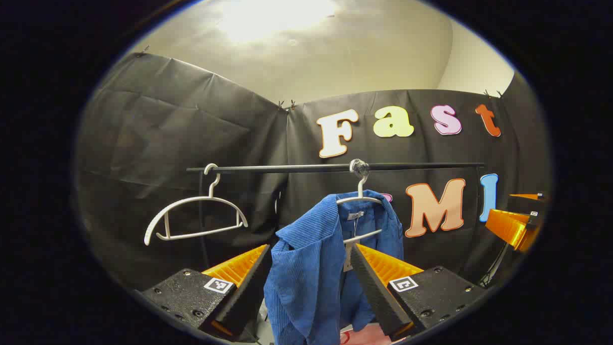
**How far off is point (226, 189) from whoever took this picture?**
26.6 inches

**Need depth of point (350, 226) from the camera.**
11.8 inches

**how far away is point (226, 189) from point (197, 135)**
12.1 inches

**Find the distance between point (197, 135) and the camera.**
22.1 inches

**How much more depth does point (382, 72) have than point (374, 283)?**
46.1 inches

